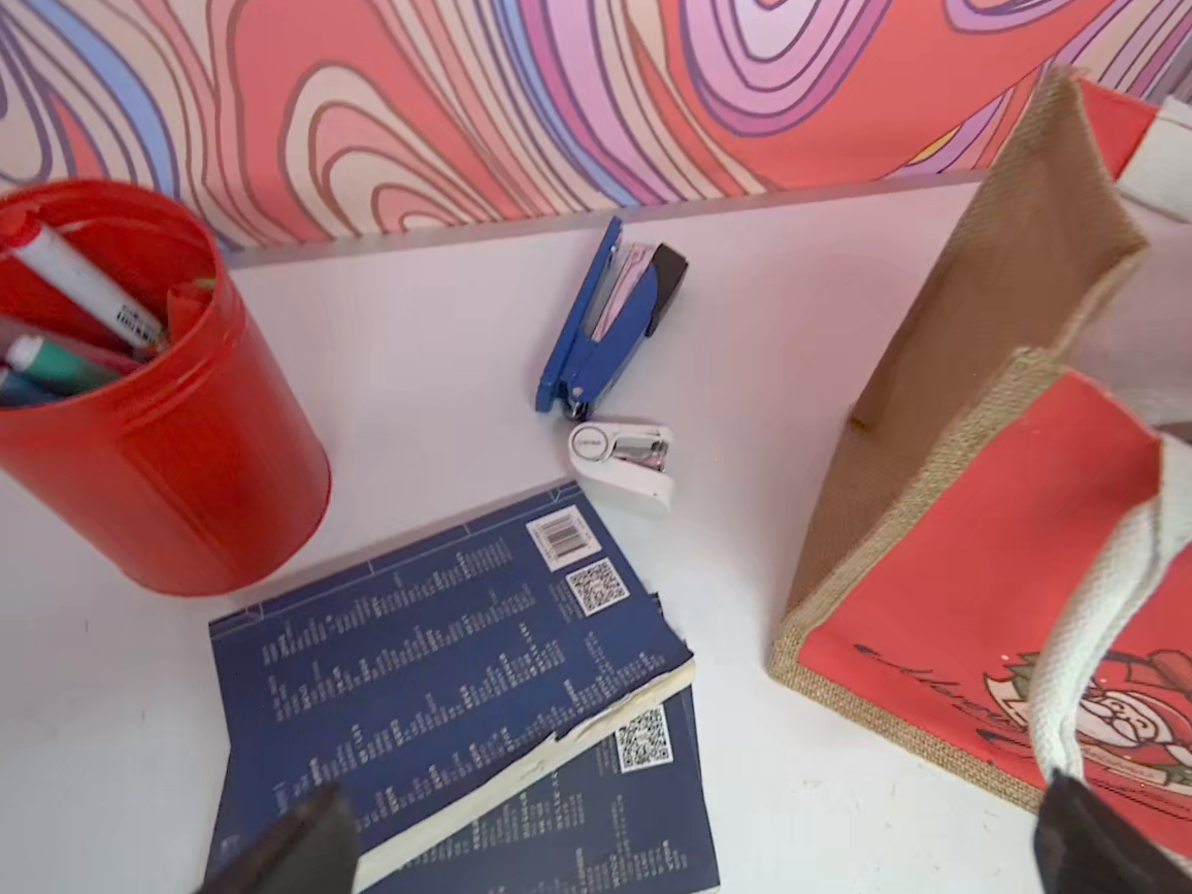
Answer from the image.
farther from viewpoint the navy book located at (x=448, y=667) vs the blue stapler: The blue stapler
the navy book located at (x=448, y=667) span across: 132 mm
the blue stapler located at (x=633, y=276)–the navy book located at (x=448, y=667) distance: 270 mm
